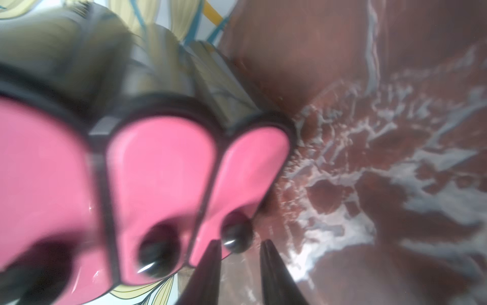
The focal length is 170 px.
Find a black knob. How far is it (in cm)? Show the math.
Position in the image: (237, 230)
Endpoints: (220, 232), (253, 232)
Apparent size = 253 - 220 = 33 px
Physical size ≈ 2.7 cm
Depth = focal length · physical size / apparent size = 170 · 2.7 / 33 = 13.9 cm
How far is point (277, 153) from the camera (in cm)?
12.3
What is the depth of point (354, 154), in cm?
9.8
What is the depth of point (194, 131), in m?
0.09
